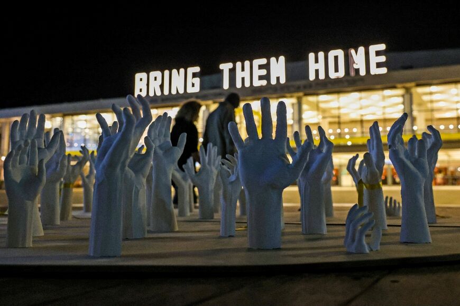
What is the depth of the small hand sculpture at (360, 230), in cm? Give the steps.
Edge pixels: (357, 203), (357, 253)
Real size: about 38.5 cm
Apparent size = 253 - 203 = 50 px
Focal length: about 420 px
Depth = focal length * real size / apparent size = 420 * 38.5 / 50 = 323.4 cm
